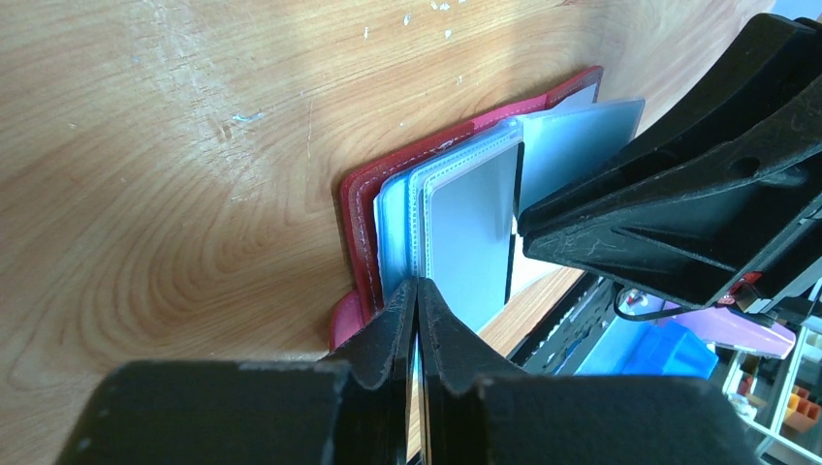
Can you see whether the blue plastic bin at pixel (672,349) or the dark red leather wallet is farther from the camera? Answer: blue plastic bin
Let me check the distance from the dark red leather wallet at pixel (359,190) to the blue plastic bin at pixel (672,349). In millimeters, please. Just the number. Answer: 778
